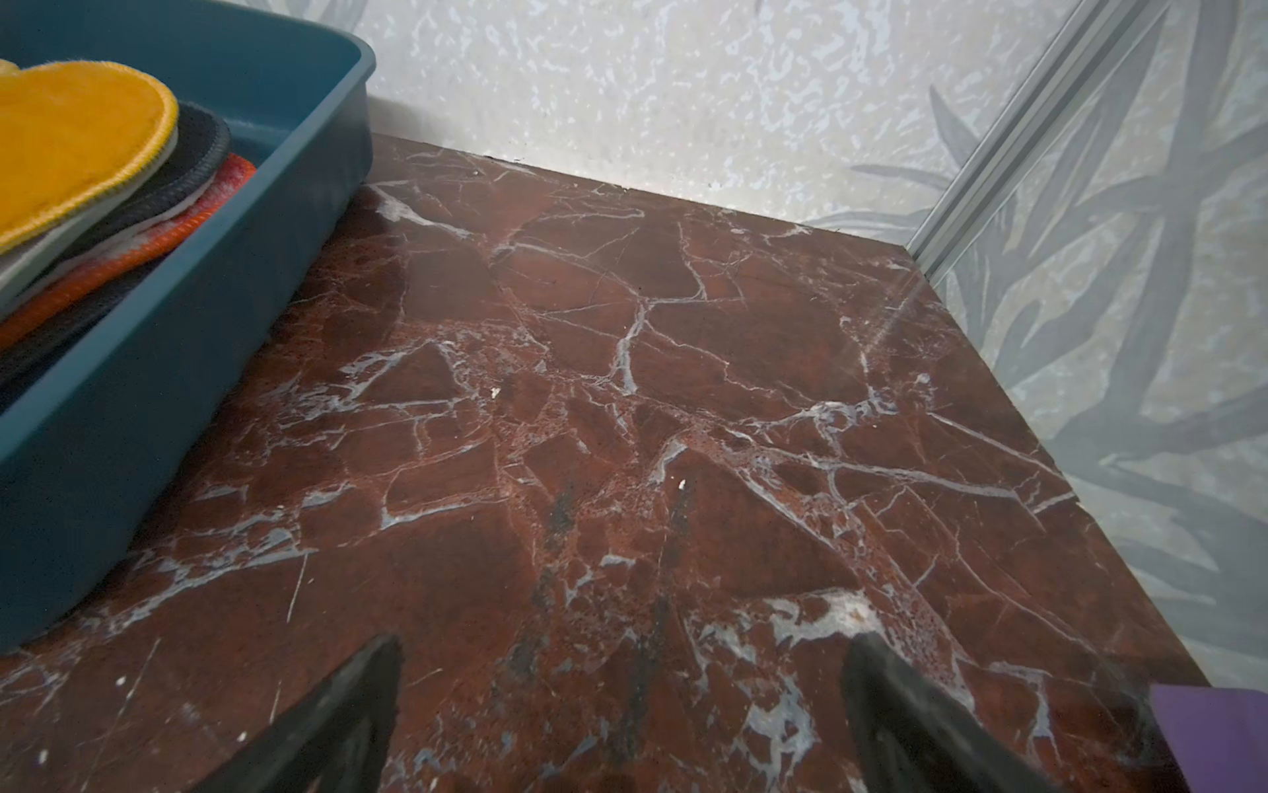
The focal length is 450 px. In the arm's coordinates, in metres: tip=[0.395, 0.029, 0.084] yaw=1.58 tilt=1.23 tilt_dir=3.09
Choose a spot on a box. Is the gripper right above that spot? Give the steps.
Box: at (172, 356)
Where the gripper would land: (579, 725)
Gap right in the picture: about -0.143 m
Gap up in the picture: about 0.077 m
Picture right, in the arm's axes = (cos(yaw), sin(yaw)) = (cos(1.58), sin(1.58)) = (-0.009, 1.000)
Picture up, in the arm's axes = (-sin(yaw), cos(yaw)) = (-1.000, -0.009)
Move = gap right * picture right + gap up * picture up = -0.143 * (-0.009, 1.000) + 0.077 * (-1.000, -0.009) = (-0.076, -0.144) m
Target = tip + move = (0.395, 0.029) + (-0.076, -0.144) = (0.319, -0.115) m
Length of the move = sqrt((-0.076)^2 + (-0.144)^2) = 0.163 m
Lined up (within 0.02 m)? 0.163 >= 0.02, so no
